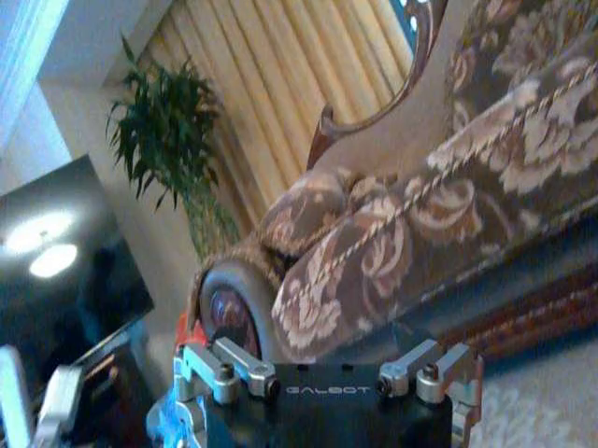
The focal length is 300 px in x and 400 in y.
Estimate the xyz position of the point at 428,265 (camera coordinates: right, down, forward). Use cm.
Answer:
(28.6, 6.0, 68.4)

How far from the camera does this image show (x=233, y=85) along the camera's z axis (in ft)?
8.650

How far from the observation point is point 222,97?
2.683 m

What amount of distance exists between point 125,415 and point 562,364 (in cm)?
224.3

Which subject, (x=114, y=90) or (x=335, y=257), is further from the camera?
(x=114, y=90)

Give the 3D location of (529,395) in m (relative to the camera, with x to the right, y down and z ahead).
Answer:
(0.524, 0.286, 0.692)

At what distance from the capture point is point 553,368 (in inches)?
27.75

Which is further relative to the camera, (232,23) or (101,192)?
(232,23)

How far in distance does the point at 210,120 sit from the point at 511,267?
2.112 m

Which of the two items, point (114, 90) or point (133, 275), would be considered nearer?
point (133, 275)

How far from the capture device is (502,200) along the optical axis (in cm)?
60.8

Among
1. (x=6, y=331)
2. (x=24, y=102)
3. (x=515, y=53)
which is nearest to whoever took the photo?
(x=515, y=53)

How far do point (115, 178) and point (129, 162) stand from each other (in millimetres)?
557

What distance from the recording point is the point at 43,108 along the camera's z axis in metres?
2.289

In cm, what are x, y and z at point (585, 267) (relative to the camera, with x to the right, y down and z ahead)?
(60.6, 6.0, 64.3)

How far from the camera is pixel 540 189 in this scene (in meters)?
0.575

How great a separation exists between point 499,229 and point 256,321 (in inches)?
28.39

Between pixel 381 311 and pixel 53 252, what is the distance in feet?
7.131

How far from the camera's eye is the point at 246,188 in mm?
2810

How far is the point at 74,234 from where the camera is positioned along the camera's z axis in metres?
2.019

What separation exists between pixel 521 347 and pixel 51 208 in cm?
255.5

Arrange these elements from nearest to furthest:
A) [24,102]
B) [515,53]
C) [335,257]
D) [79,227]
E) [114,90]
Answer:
[335,257], [515,53], [79,227], [24,102], [114,90]

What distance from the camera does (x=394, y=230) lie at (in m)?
0.720
